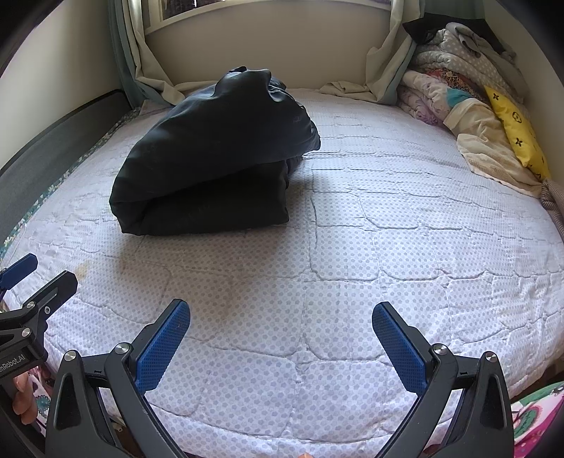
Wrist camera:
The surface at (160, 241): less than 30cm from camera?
yes
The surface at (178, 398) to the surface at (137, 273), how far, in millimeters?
142
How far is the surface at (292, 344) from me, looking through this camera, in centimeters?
15
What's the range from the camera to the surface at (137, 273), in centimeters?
20
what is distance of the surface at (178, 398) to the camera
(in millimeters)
121
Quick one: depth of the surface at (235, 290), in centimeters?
19
